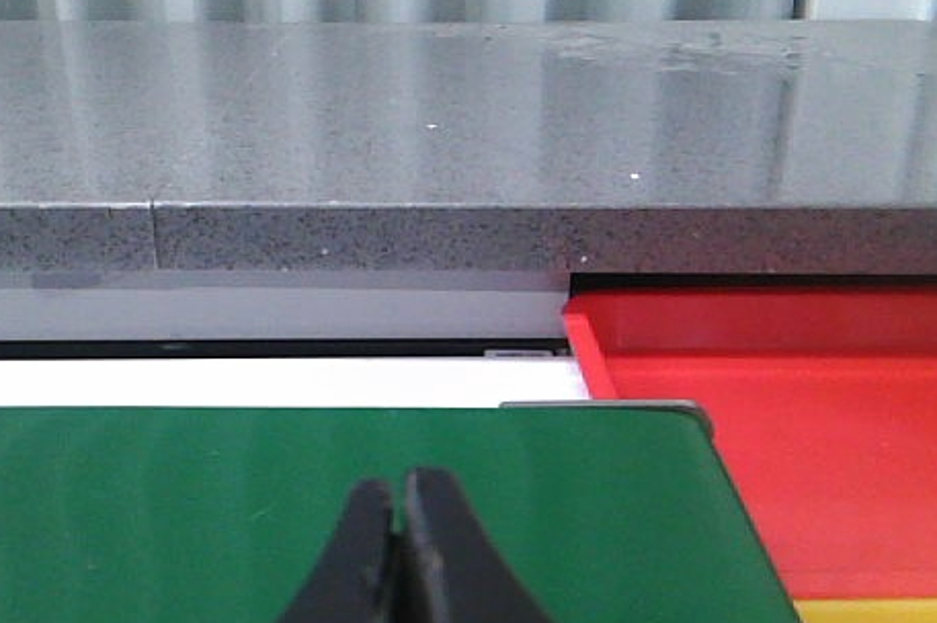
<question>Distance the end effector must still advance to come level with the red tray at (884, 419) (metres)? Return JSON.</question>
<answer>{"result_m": 0.335}</answer>
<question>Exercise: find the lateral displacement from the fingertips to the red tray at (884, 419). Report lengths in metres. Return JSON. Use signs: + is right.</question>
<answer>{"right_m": 0.237}</answer>
